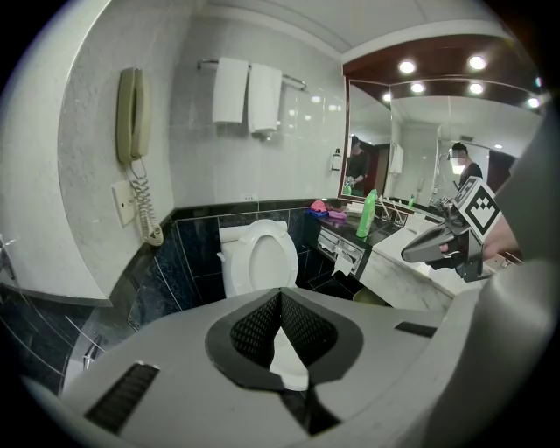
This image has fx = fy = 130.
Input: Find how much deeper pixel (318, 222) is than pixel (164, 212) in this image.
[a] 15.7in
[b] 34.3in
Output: [a] 15.7in
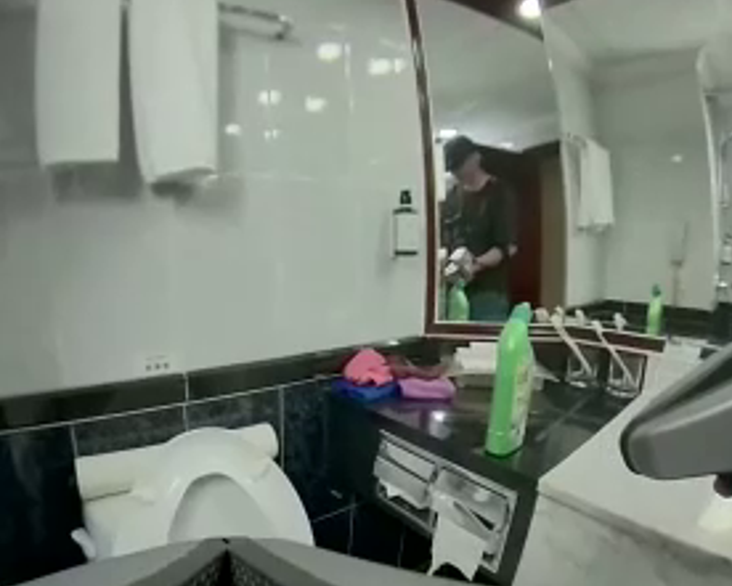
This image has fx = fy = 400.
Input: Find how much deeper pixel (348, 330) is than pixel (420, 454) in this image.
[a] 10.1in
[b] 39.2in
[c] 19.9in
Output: [a] 10.1in
